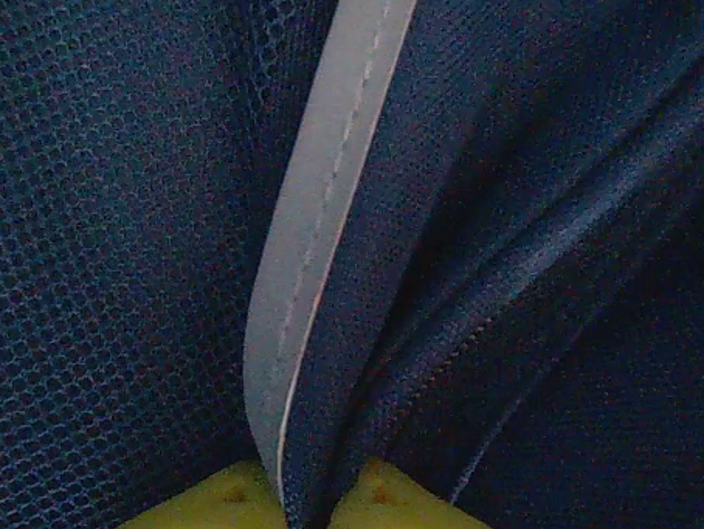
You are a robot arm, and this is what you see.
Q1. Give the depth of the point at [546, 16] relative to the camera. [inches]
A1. It's 4.3 in away.

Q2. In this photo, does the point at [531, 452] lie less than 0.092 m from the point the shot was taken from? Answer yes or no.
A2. No

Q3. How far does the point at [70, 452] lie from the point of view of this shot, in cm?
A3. I'd say 9.4 cm.

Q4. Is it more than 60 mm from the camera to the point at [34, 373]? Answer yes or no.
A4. Yes

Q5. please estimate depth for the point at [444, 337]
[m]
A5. Estimated at 0.096 m.

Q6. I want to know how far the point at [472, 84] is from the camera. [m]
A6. 0.098 m.

